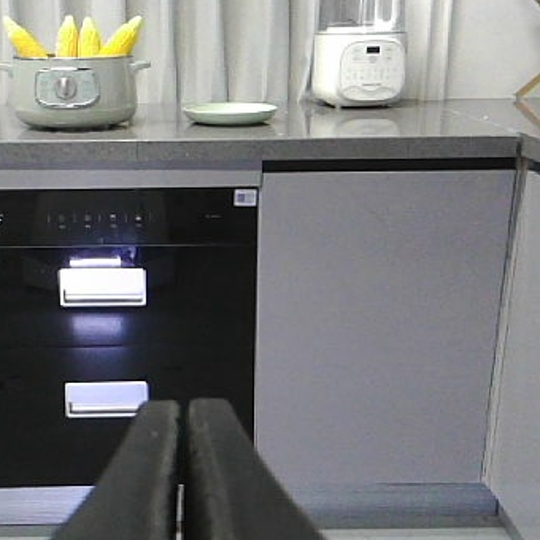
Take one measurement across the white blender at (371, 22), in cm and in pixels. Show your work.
Actual size ≈ 21.0 cm
Endpoints: (317, 22), (403, 23)
Size in pixels = √((403 − 317)² + (23 − 22)²) = 86 px
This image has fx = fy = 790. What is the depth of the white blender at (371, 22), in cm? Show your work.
Distance = focal length × actual size ÷ size in pixels = 790 × 21.0 ÷ 86 = 192.9 cm
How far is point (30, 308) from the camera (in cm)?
148.4
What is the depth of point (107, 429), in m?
1.565
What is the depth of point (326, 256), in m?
1.453
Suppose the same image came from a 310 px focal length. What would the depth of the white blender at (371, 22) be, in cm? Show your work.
Distance = focal length × actual size ÷ size in pixels = 310 × 21.0 ÷ 86 = 75.7 cm
